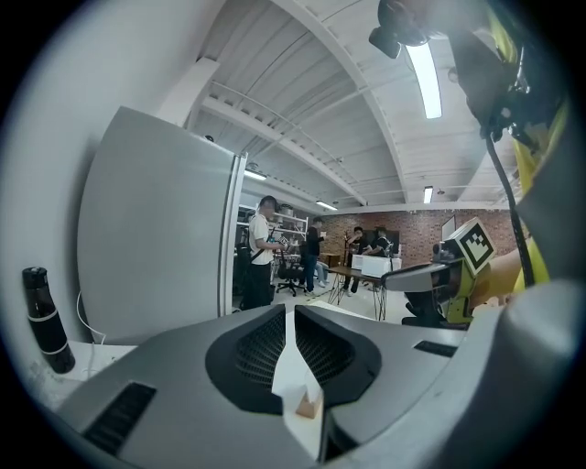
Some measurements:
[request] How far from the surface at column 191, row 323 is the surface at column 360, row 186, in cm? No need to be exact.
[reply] About 445 cm.
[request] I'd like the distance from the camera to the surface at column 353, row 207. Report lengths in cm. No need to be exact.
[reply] About 501 cm.
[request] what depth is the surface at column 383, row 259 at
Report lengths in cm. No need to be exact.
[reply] About 171 cm.
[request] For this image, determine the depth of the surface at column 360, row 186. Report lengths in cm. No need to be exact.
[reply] About 373 cm.
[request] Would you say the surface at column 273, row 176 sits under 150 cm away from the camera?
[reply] Nope.
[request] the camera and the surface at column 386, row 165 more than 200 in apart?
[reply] Nope.
